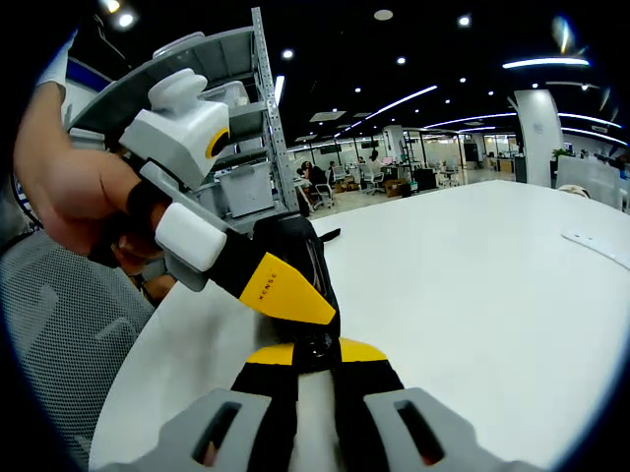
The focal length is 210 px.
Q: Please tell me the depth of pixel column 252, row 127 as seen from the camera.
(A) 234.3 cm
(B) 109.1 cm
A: (B)
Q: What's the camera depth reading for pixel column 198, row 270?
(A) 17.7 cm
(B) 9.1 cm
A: (B)
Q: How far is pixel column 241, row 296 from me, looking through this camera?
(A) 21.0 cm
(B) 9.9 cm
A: (B)
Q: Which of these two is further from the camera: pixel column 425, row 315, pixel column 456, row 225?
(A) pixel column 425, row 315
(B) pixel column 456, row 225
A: (B)
